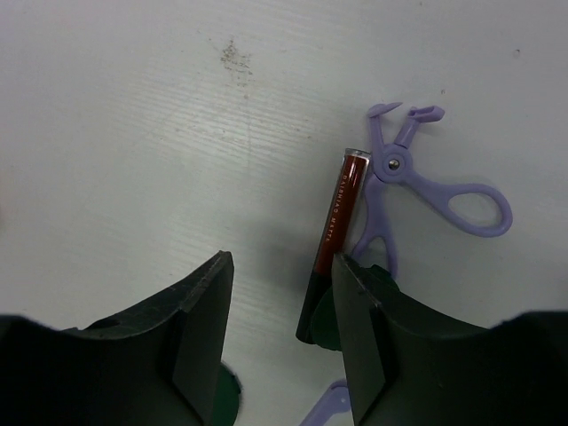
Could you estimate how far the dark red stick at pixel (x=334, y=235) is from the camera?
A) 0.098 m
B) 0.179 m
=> B
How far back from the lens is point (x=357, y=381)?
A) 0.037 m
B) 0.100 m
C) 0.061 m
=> B
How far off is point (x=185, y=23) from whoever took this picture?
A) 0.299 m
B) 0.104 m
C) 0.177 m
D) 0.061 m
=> C
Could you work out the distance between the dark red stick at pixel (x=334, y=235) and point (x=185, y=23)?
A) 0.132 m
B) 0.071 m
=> A
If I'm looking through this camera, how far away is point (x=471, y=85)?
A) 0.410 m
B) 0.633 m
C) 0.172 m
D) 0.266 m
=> C
